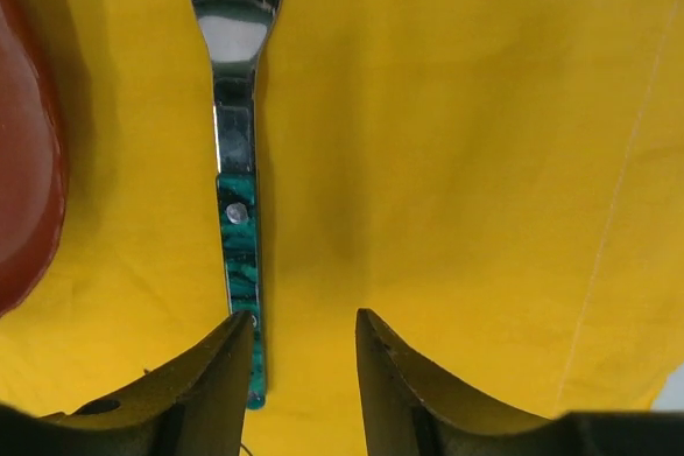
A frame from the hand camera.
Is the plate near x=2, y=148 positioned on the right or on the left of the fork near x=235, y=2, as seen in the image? left
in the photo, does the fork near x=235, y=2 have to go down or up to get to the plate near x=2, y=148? down
